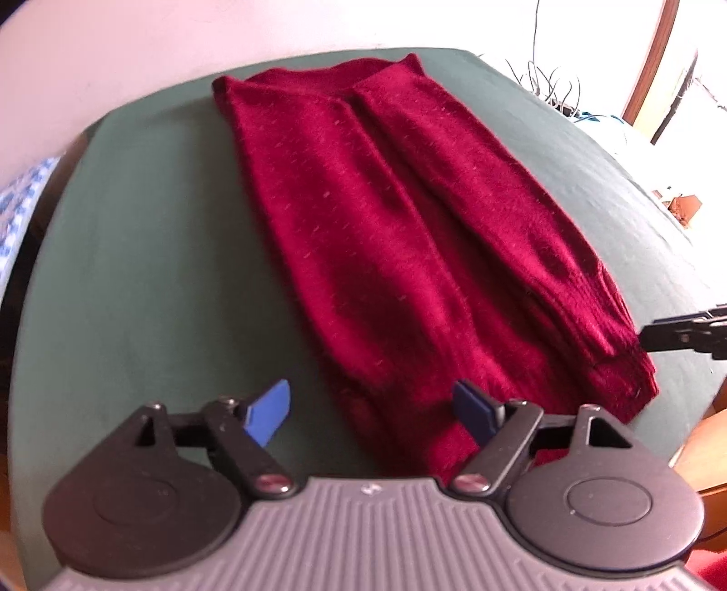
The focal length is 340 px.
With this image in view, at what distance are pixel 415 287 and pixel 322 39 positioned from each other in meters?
0.614

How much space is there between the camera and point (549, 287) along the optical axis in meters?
0.198

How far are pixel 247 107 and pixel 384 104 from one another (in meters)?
0.160

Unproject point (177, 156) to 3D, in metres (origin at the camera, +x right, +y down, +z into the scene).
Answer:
(-0.213, -0.159, 0.285)

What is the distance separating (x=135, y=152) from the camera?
292 millimetres

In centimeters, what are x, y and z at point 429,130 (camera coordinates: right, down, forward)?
(5.1, -17.2, 29.5)

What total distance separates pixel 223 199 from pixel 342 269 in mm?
139

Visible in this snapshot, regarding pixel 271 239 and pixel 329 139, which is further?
pixel 329 139

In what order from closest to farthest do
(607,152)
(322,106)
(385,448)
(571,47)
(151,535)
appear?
(151,535), (385,448), (322,106), (607,152), (571,47)

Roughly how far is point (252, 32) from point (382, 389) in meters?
0.647

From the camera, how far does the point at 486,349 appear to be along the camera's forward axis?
7.18 inches

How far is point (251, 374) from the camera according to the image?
0.169 m

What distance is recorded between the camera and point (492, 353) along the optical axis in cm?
18.2

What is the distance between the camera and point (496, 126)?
35.9cm

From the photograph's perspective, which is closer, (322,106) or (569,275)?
(569,275)

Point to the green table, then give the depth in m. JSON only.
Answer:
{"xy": [150, 254], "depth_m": 0.209}

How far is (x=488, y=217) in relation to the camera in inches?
9.22

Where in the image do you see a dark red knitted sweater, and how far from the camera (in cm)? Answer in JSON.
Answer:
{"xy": [400, 254], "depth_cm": 19.7}

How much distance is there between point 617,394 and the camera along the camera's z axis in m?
0.161
